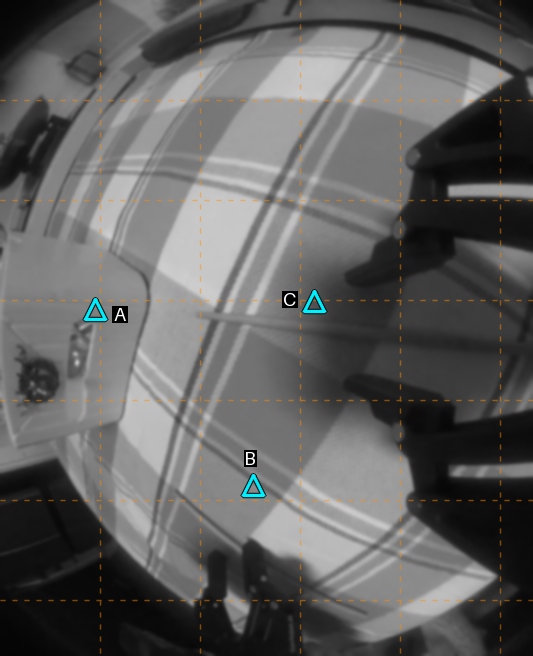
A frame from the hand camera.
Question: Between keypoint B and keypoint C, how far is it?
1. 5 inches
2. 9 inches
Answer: 1. 5 inches

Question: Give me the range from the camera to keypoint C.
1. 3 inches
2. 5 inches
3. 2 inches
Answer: 2. 5 inches

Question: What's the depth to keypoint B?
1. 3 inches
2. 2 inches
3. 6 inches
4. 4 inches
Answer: 3. 6 inches

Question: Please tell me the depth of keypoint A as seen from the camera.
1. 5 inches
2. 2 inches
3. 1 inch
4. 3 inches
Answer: 1. 5 inches

